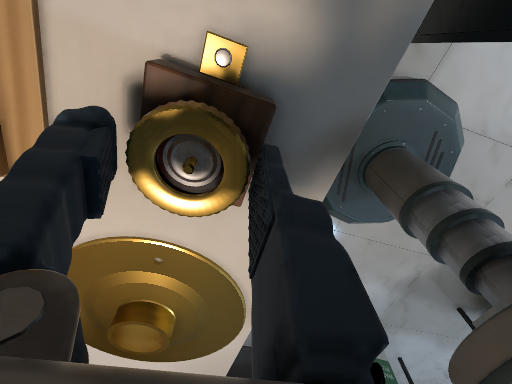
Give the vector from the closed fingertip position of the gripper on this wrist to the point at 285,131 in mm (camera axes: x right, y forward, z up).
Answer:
(21, 22, 27)

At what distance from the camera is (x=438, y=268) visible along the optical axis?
134.1 cm

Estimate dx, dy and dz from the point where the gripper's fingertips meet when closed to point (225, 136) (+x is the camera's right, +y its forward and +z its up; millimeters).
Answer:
(-13, -32, 11)

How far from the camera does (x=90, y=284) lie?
234 mm

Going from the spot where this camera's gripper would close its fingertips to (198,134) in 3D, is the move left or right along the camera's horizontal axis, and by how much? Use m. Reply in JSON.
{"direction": "left", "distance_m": 0.025}

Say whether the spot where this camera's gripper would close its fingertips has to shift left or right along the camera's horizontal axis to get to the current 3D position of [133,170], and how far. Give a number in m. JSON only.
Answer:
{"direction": "left", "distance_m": 0.058}

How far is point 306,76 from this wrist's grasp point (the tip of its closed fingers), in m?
0.064

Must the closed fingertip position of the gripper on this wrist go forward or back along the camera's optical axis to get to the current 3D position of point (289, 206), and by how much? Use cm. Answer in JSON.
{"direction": "back", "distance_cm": 6.2}

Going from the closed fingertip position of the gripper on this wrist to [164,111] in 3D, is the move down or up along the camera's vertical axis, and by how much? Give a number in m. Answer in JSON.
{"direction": "up", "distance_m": 0.021}

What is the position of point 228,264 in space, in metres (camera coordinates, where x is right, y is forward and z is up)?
(-0.026, 0.230, -0.067)

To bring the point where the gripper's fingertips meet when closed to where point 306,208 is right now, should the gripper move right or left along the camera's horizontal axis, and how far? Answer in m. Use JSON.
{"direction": "right", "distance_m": 0.019}

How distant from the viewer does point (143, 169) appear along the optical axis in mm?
120

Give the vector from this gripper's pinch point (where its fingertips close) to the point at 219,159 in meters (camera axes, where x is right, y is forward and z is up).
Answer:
(-0.018, -0.015, 0.003)

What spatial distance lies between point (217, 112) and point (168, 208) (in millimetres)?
57

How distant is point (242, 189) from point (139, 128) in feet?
0.180

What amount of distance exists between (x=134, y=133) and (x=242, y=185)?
5.5 centimetres

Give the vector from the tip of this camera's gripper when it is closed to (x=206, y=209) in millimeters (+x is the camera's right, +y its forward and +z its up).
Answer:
(-25, -11, -23)

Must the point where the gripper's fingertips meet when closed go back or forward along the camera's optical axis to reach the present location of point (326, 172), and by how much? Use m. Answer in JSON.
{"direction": "forward", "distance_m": 0.039}

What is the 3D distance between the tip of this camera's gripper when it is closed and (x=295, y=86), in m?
0.058

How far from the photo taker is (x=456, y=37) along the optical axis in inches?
19.68
